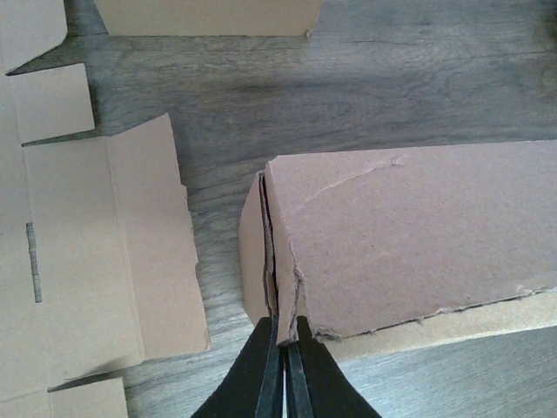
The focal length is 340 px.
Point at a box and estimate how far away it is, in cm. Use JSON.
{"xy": [406, 248], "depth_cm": 10.1}
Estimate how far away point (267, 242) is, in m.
0.110
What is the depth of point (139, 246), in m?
0.255
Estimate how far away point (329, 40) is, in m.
0.331
